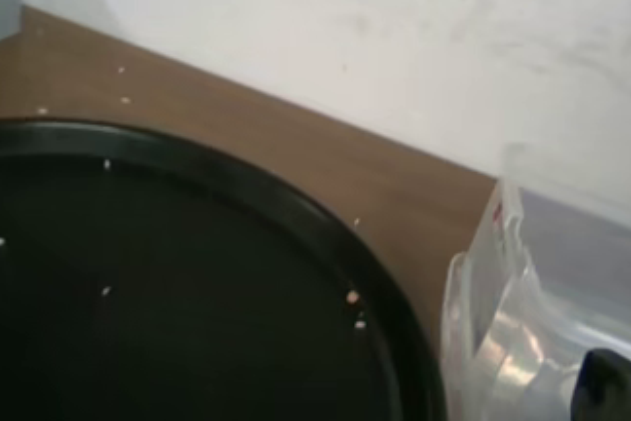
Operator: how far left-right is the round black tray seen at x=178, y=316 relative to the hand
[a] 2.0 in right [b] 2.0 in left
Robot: b
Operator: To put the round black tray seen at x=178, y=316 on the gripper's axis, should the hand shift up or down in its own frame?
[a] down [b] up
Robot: a
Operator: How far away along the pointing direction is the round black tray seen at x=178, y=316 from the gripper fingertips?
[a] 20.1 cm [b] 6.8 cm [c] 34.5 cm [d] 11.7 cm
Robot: a
